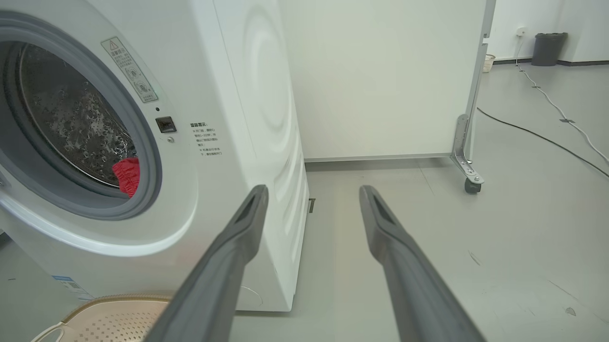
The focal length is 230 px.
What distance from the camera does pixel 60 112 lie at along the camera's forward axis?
48.5 centimetres

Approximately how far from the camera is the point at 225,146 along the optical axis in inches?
11.67

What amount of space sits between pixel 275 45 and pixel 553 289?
83.5 centimetres

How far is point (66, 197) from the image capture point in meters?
0.43

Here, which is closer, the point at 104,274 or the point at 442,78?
the point at 104,274

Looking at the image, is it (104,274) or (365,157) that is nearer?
(104,274)

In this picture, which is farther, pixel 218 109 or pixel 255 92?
pixel 255 92

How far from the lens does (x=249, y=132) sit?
34.1 cm

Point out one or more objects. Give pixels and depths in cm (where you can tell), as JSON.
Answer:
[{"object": "white partition panel", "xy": [381, 80], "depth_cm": 78.1}, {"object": "grey rubber ring", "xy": [150, 166]}, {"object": "castor", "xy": [470, 186], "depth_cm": 78.5}, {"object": "dark bin", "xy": [547, 48], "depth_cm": 221.6}]

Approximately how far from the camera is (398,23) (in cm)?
68.3

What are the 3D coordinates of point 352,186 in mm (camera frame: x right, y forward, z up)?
(202, 939, 11)

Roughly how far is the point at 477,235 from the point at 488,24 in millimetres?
625

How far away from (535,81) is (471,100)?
186.2 cm

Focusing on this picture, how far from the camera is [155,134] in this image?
1.040ft

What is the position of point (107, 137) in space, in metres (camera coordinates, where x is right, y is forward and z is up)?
(-0.541, 0.637, 0.146)

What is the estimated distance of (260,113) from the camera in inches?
15.52

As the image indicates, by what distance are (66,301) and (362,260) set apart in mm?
845

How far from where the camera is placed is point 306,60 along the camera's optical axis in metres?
0.78
